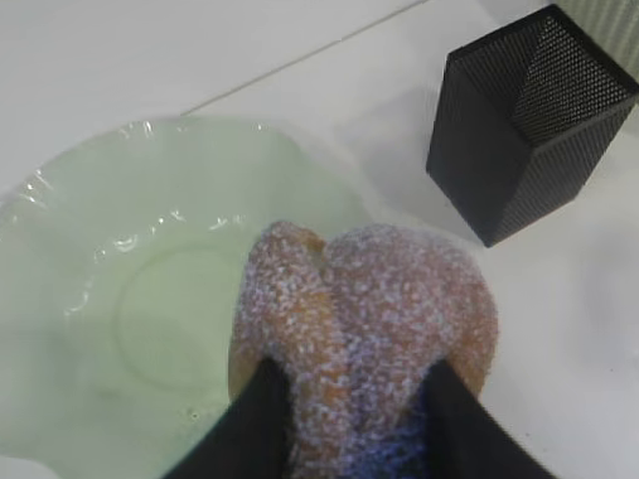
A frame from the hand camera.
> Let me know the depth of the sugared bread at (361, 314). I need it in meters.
0.110 meters
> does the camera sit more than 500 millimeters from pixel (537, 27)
No
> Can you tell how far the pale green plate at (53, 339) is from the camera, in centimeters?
35.0 centimeters
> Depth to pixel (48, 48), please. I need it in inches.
18.7 inches
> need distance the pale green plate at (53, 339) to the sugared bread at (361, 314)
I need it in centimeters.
28.9 centimeters
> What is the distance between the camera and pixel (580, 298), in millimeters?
371 millimeters
